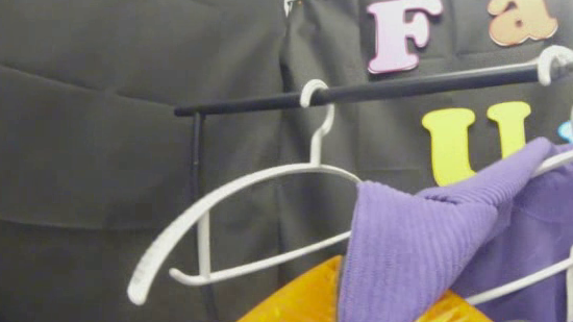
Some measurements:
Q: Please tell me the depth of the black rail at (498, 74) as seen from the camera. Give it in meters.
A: It's roughly 0.223 m from the lens.
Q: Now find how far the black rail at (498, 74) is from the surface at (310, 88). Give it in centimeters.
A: That's roughly 18.3 cm.
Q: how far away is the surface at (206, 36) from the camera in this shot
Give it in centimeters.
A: 104.7 cm, roughly.
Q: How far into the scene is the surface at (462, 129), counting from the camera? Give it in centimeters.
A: Estimated at 86.8 cm.
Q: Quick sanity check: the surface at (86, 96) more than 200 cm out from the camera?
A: no
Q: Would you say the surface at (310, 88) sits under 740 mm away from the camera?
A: yes
